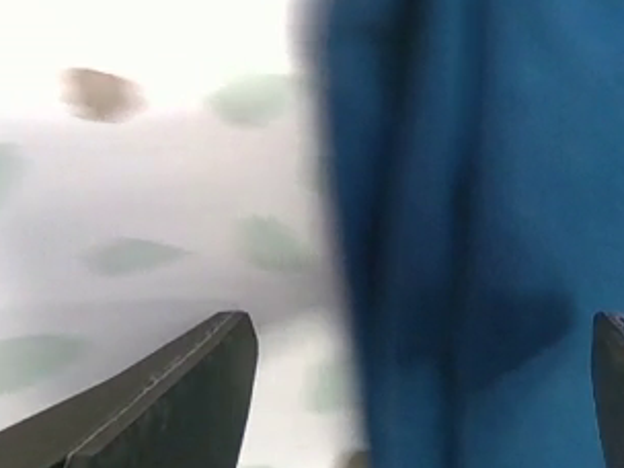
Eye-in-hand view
What's the camera's distance to the spot at x=274, y=122? Roughly 14.3 cm
What's the camera's distance to the spot at x=161, y=171? Roughly 14.1 cm
What's the camera's distance to the spot at x=235, y=171? Roughly 14.5 cm
